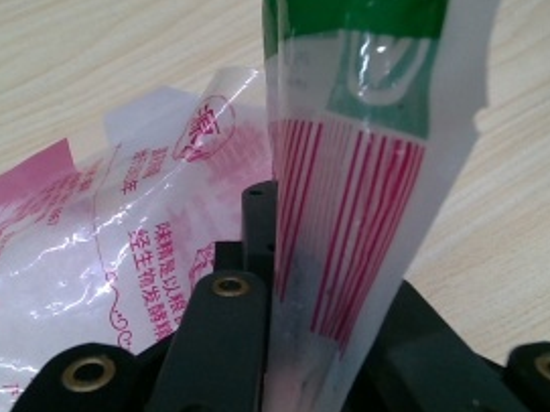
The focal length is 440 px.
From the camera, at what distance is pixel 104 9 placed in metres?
0.229

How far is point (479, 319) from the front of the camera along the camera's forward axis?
0.481ft

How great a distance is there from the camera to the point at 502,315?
0.484 ft

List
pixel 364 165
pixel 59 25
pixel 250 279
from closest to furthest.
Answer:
pixel 364 165
pixel 250 279
pixel 59 25

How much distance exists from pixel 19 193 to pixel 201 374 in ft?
0.498

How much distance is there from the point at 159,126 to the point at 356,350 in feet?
0.483

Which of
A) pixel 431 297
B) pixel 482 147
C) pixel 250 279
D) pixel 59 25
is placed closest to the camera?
pixel 250 279

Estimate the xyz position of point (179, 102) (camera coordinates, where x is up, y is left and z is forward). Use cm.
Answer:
(4.6, 4.2, 19.4)

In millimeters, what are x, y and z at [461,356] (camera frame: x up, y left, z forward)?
(-21, -26, 62)

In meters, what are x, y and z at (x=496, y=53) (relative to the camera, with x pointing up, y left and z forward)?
(0.069, -0.100, 0.206)

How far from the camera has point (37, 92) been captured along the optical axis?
0.200m

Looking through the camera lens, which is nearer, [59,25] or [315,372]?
[315,372]

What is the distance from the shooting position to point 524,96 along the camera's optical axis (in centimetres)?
19.4

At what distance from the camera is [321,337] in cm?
7.0

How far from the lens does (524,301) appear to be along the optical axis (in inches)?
5.89

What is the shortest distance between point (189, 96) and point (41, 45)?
0.088 metres

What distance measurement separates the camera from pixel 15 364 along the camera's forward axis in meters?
0.129

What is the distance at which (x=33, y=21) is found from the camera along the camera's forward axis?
0.741 ft

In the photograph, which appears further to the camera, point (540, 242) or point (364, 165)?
point (540, 242)

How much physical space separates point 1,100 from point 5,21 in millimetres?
58

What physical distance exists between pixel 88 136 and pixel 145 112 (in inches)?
1.05

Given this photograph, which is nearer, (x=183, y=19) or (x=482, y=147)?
(x=482, y=147)

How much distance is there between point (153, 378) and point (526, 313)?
0.430 ft
